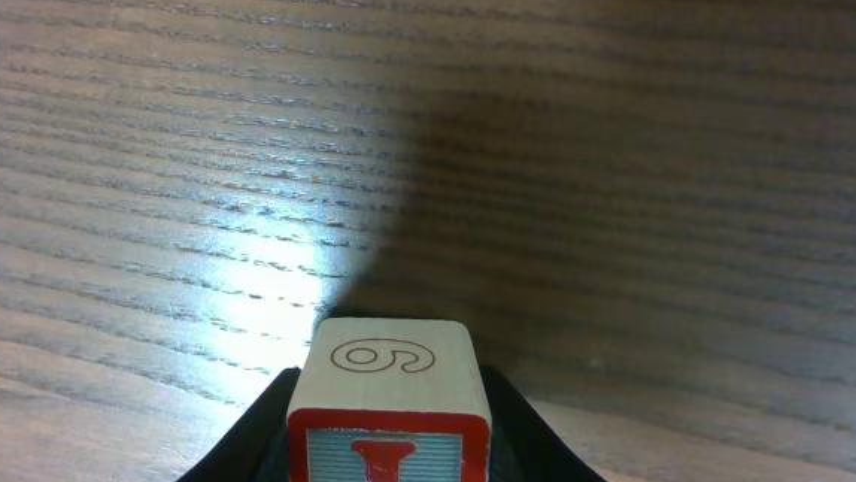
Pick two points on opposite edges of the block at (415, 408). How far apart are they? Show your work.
True size ≈ 3.0 cm
Edge pixels: (290, 408), (488, 408)
Size in pixels = 488 − 290 = 198 px
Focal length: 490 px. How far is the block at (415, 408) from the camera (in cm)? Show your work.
Distance = focal length × true size ÷ size in pixels = 490 × 3.0 ÷ 198 = 7.4 cm
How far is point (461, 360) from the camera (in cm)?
8.2
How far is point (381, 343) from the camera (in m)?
0.087
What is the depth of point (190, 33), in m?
0.091
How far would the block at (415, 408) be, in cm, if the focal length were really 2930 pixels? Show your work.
Distance = focal length × true size ÷ size in pixels = 2930 × 3.0 ÷ 198 = 44.4 cm
